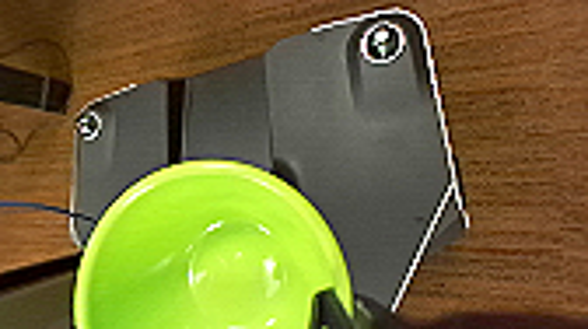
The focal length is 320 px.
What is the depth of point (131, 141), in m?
0.571
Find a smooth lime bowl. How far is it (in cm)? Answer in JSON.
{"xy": [211, 253], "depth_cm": 16.7}
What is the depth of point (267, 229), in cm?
16.7
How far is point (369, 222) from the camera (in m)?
0.396
